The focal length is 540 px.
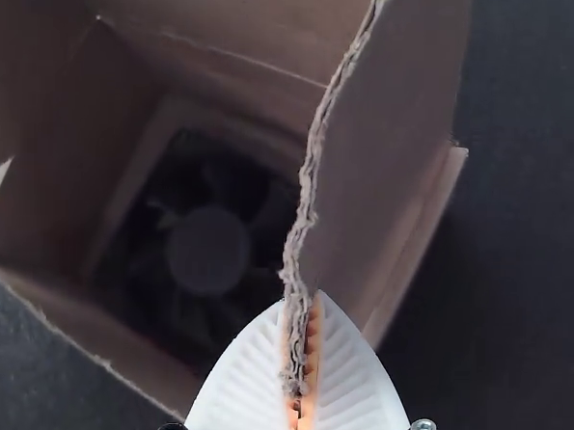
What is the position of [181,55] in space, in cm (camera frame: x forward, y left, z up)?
(21.5, 4.5, 6.9)

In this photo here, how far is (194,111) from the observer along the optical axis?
28.3 centimetres

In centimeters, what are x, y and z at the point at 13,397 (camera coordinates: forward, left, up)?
(27.6, 17.6, -11.5)

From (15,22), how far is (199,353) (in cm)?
16.9

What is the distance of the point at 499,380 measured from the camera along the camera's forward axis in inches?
8.88

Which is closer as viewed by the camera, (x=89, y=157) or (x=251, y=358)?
(x=251, y=358)

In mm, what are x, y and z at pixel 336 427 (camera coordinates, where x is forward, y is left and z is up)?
(104, -10, -45)

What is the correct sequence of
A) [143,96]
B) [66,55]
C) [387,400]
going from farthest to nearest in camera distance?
[143,96], [66,55], [387,400]

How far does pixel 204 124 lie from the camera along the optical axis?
0.920ft

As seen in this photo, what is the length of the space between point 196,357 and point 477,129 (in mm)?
179

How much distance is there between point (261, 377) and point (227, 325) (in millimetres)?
119

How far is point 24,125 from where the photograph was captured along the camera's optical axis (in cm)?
20.3

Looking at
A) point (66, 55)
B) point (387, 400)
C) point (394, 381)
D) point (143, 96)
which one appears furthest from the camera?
point (143, 96)

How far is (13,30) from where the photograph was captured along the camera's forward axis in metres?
0.174

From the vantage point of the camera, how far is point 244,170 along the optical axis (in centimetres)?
24.8

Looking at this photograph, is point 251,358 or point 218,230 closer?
point 251,358

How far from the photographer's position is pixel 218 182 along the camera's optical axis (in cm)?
24.6

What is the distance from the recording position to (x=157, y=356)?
8.82 inches

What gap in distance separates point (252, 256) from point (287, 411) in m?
0.124

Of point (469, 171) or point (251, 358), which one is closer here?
point (251, 358)

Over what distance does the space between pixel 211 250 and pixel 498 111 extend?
0.163m

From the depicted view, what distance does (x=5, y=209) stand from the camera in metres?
0.211

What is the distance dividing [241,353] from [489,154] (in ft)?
0.607
